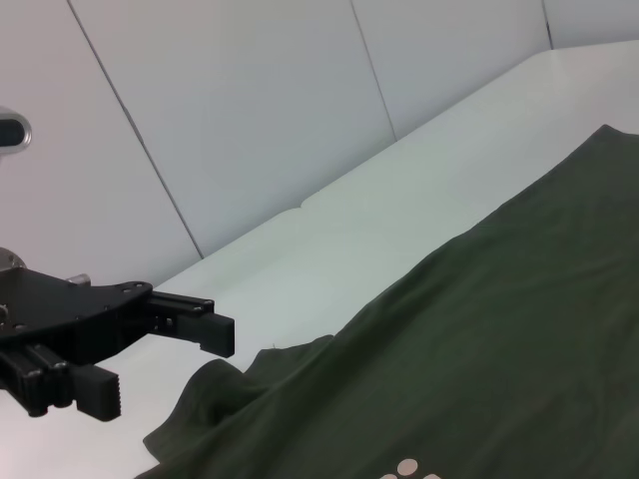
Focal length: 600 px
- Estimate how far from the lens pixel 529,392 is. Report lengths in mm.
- It's about 405 millimeters away.
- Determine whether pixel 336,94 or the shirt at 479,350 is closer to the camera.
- The shirt at 479,350, I think.
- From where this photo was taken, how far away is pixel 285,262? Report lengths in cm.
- It's roughly 74.8 centimeters from the lens.
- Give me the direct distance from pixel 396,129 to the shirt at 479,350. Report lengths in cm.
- I'd say 62.9 centimeters.
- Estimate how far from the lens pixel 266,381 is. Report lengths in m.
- 0.532 meters from the camera.
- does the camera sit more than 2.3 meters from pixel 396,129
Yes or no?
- No.
